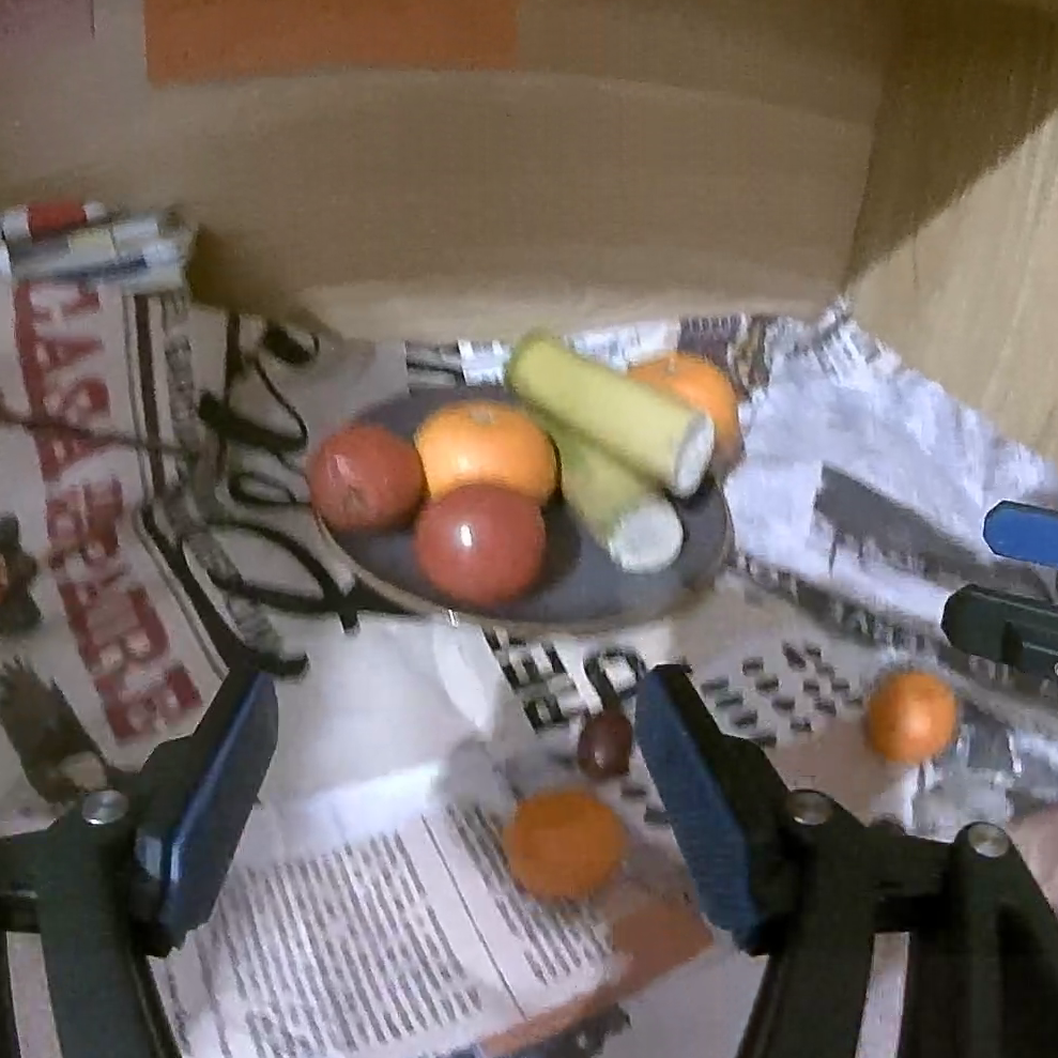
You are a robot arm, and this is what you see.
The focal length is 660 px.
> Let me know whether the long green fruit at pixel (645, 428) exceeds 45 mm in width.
no
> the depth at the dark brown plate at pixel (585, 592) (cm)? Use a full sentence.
The dark brown plate at pixel (585, 592) has a depth from the camera of 26.3 cm.
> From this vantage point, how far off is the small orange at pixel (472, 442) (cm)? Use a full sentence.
From the lens, the small orange at pixel (472, 442) is about 27.1 cm away.
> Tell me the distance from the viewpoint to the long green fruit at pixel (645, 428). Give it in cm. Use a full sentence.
The estimated depth of the long green fruit at pixel (645, 428) from the camera is 24.9 cm.
